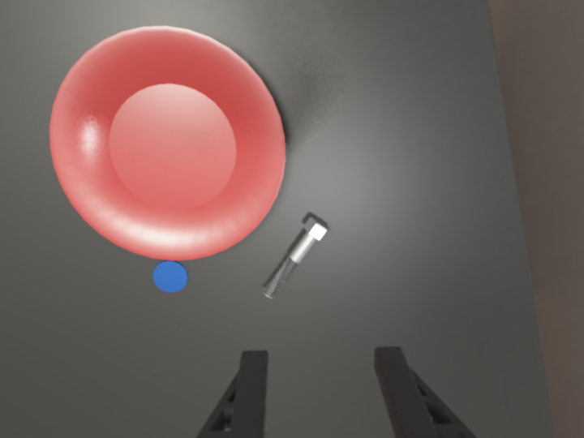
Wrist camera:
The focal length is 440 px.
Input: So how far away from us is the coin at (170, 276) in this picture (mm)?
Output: 331 mm
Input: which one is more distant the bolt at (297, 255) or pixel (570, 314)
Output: pixel (570, 314)
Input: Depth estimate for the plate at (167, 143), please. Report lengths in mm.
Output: 300 mm
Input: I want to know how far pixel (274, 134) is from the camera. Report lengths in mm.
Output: 290 mm
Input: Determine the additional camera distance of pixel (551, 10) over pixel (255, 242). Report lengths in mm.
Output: 431 mm
